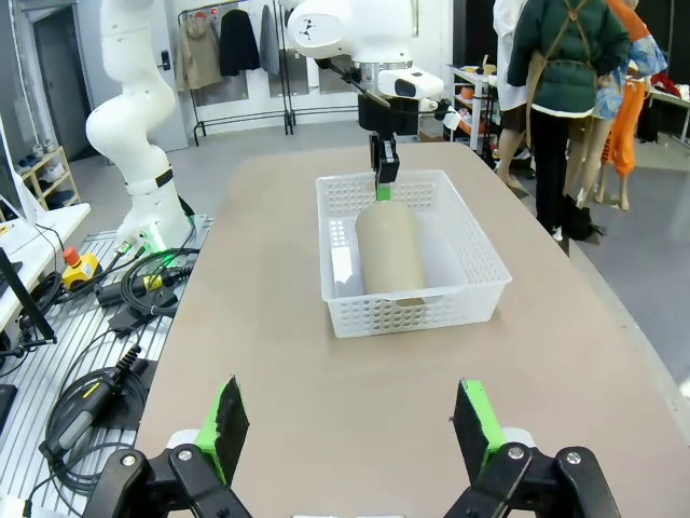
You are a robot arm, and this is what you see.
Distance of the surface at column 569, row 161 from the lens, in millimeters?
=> It's roughly 1977 mm from the lens.
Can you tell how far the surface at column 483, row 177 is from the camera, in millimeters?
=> The camera is 787 mm from the surface at column 483, row 177.
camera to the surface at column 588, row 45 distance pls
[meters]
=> The depth is 1.327 m.
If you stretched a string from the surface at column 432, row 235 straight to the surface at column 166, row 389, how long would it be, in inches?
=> Roughly 17.7 in in a straight line.
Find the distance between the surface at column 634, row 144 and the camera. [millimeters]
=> The camera is 3480 mm from the surface at column 634, row 144.
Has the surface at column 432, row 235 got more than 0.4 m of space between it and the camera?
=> Yes
